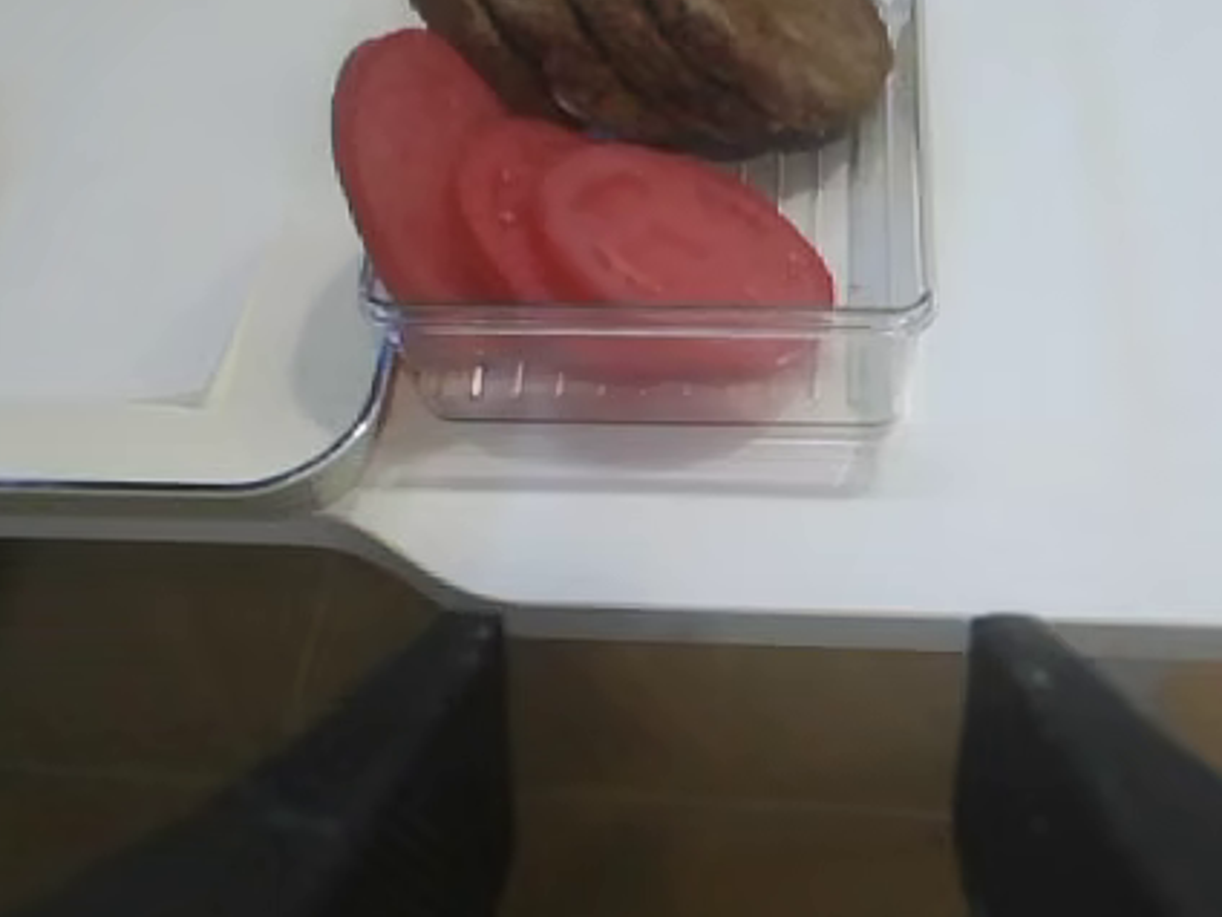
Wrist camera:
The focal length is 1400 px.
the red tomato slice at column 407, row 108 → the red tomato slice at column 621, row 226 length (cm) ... 5.8
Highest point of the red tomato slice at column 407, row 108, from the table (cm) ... 7.6
